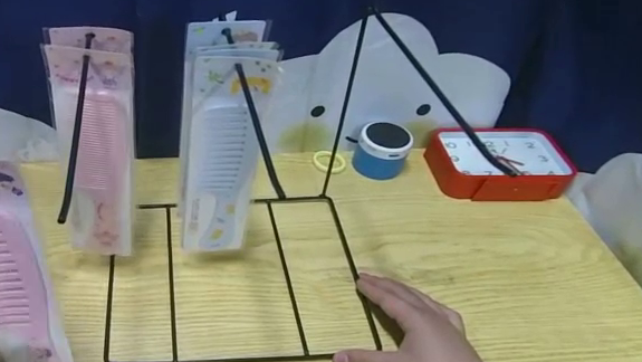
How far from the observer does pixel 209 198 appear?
0.476m

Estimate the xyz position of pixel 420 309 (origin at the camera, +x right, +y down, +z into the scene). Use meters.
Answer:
(0.084, 0.127, 0.520)

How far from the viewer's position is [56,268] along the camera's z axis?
1.690 feet

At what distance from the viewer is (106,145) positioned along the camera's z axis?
0.411 meters

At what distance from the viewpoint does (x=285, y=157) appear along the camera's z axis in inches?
27.98

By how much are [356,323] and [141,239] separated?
0.788 feet

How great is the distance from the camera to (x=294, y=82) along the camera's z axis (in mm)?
622

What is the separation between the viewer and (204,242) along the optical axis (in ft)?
1.738

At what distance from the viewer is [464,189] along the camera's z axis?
69.9 centimetres

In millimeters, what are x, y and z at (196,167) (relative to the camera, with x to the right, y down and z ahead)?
(-102, -12, 436)

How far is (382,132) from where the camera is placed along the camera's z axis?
69.0 cm

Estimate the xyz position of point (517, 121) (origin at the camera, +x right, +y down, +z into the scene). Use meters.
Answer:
(0.244, -0.087, 0.773)

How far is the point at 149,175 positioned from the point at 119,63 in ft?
0.955

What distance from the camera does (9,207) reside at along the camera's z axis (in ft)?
0.877
